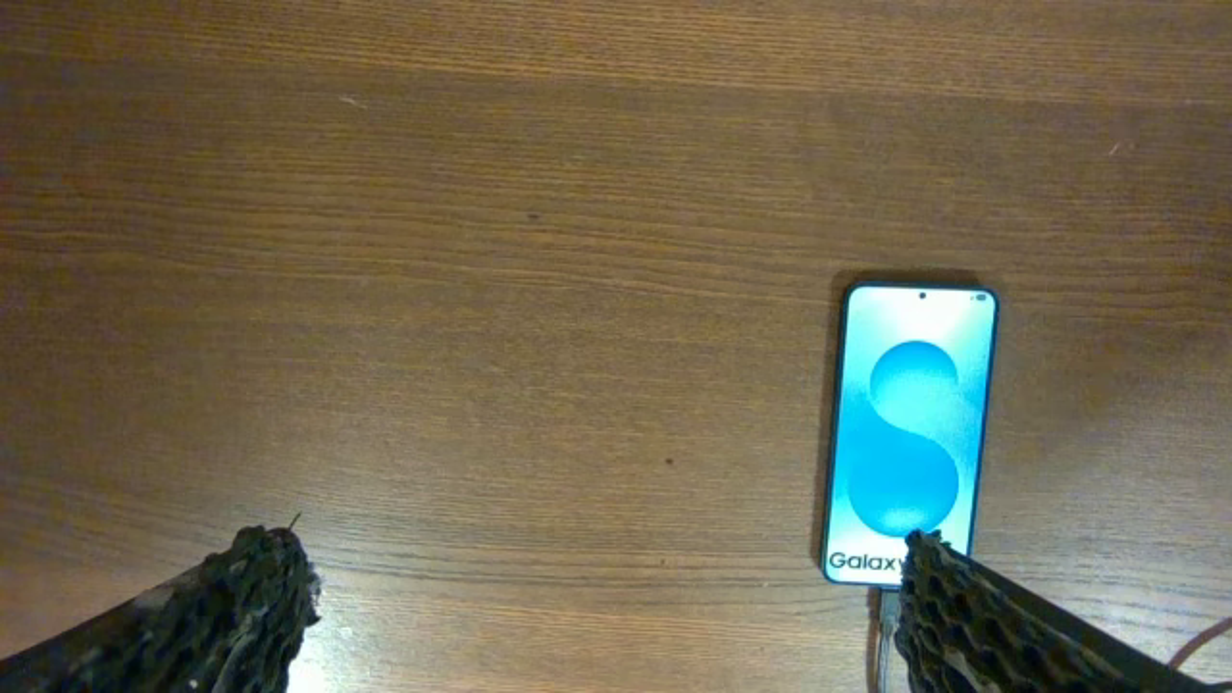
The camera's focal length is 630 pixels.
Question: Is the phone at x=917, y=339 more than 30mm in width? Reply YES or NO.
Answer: YES.

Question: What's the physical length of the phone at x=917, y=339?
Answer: 15.9cm.

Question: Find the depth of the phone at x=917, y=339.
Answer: 31.4cm.

